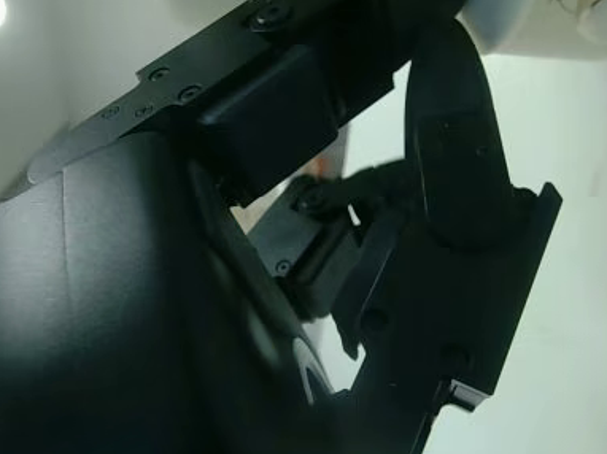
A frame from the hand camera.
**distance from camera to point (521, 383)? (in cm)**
Roughly 17.8 cm.

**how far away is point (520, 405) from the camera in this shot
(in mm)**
About 179 mm from the camera.

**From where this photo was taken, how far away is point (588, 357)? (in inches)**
About 5.8 in.

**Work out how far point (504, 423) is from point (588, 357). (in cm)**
Just about 6.0 cm.

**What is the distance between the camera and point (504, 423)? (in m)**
Its depth is about 0.190 m.

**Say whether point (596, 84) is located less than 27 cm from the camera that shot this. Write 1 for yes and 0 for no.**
1

